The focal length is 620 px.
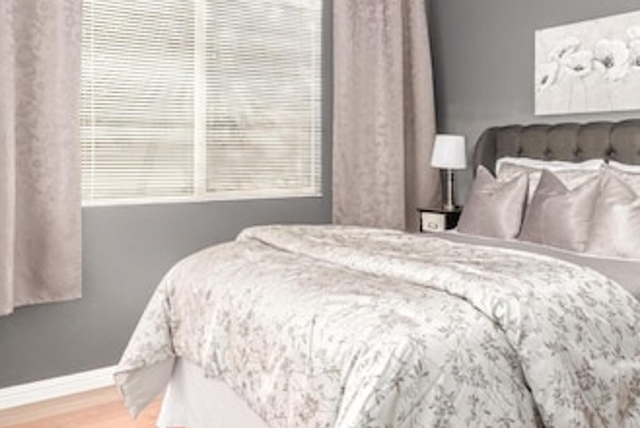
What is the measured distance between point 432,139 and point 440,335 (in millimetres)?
2952

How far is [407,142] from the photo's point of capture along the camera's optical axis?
4.29 m

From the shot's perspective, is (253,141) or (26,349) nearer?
(26,349)

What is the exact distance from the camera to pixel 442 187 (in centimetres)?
438

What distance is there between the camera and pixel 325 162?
405 centimetres

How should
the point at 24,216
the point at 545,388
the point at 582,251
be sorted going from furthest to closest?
the point at 24,216
the point at 582,251
the point at 545,388

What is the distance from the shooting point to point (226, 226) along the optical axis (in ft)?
12.2

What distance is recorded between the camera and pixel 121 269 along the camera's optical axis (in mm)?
3412

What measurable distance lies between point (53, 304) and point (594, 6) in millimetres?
3262

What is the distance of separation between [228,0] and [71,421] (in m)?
2.34

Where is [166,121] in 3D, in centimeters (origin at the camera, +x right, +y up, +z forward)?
(-85, 52, 349)

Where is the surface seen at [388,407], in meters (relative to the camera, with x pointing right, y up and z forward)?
(0.15, -0.42, 1.40)

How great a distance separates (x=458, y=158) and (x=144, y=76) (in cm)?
197

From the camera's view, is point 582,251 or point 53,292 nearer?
point 582,251

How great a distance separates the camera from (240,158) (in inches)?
148

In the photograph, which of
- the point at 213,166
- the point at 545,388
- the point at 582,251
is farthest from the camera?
the point at 213,166

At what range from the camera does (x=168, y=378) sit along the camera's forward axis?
106 inches

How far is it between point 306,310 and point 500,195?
1638mm

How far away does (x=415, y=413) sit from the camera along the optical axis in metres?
1.43

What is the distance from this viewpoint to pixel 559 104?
11.4 feet

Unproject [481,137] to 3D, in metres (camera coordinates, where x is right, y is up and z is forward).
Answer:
(1.05, 0.50, 3.95)

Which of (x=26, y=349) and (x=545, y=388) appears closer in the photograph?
(x=545, y=388)

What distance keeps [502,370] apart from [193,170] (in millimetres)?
2472
